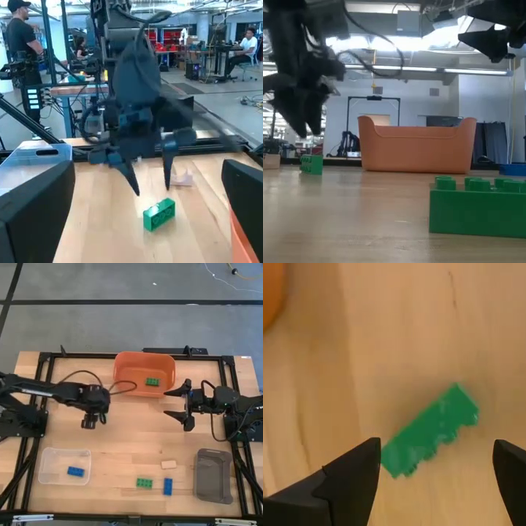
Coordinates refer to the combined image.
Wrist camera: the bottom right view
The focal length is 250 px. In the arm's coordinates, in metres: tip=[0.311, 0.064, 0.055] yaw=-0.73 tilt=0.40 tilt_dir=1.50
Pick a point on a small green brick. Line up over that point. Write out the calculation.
Small green brick: at (429, 429)
Where the gripper would land: (451, 434)
Offset right in the image ≈ -0.014 m
Offset up in the image ≈ 0.002 m
Image right, in the arm's axes = (cos(yaw), sin(yaw)) = (cos(-0.73), sin(-0.73)) = (0.745, -0.667)
Image up, in the arm's axes = (-sin(yaw), cos(yaw)) = (0.667, 0.745)
Move = offset right × image right + offset up × image up = -0.014 × (0.745, -0.667) + 0.002 × (0.667, 0.745) = (-0.009, 0.011) m
Goal = tip + move = (0.311, 0.064) + (-0.009, 0.011) = (0.302, 0.075) m
Length of the move = √((-0.009)² + 0.011²) = 0.014 m
Lined up before the move (within 0.02 m)? 0.014 < 0.02, so yes
